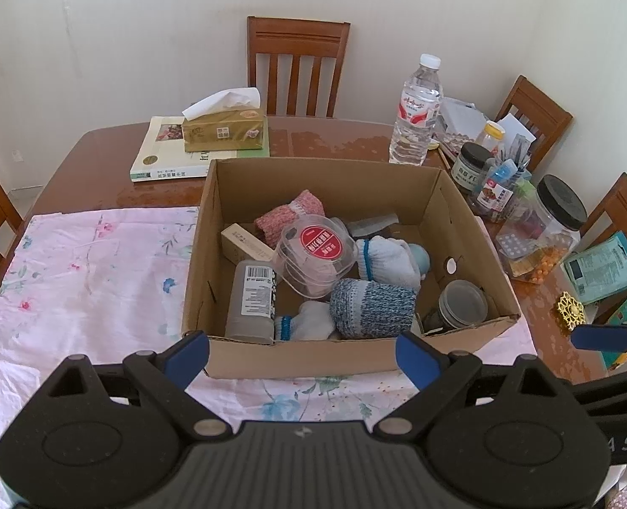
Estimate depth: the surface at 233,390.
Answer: ~275 millimeters.
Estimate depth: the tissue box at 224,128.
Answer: ~451 millimeters.
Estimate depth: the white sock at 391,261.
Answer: ~322 millimeters.
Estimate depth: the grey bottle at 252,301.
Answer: ~270 millimeters.
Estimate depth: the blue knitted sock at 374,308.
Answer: ~268 millimeters.
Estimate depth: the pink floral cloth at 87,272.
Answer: ~325 millimeters.
